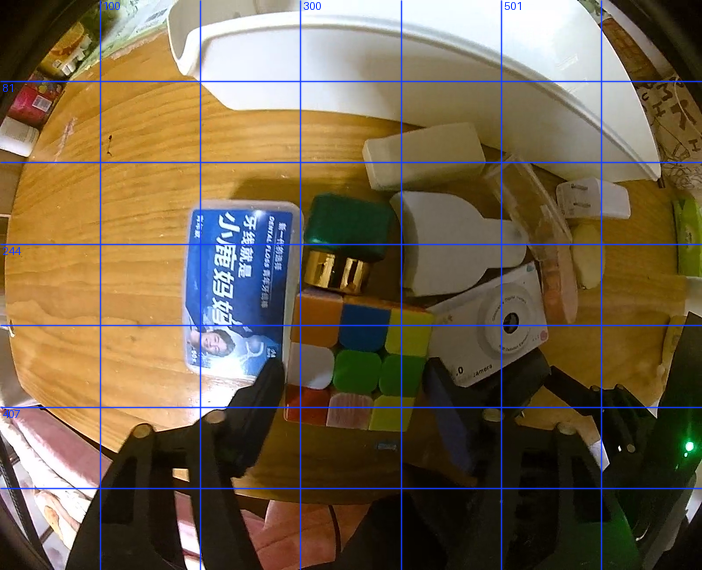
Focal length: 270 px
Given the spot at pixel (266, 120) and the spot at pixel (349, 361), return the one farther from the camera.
Probably the spot at pixel (266, 120).
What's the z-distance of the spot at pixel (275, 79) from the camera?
9.1 cm or so.
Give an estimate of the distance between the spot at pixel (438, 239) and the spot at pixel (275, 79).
Just about 11.0 cm.
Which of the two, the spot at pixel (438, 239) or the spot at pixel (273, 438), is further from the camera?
the spot at pixel (273, 438)
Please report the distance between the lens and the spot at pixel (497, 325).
Depth: 13.1 cm.
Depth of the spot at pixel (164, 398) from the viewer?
Depth: 14.1 cm.
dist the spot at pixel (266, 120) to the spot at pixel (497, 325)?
My estimate is 17.8 cm.
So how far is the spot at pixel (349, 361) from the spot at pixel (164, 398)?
The distance is about 13.8 cm.
